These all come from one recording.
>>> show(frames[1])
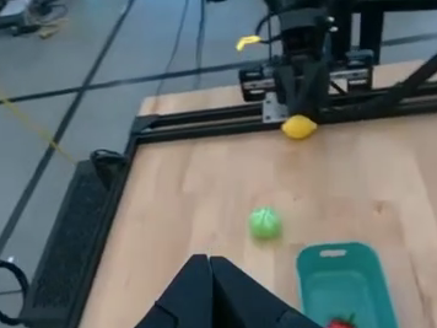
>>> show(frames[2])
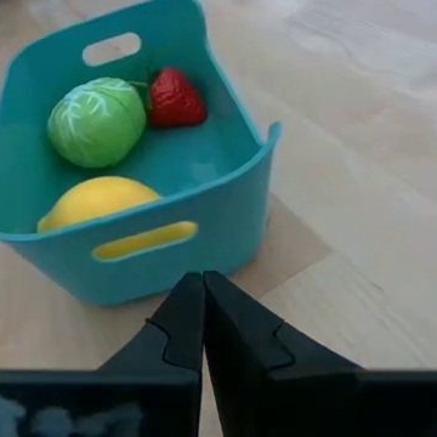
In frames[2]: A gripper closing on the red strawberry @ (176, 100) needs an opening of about 3 cm.
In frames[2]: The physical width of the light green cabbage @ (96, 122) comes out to 5 cm.
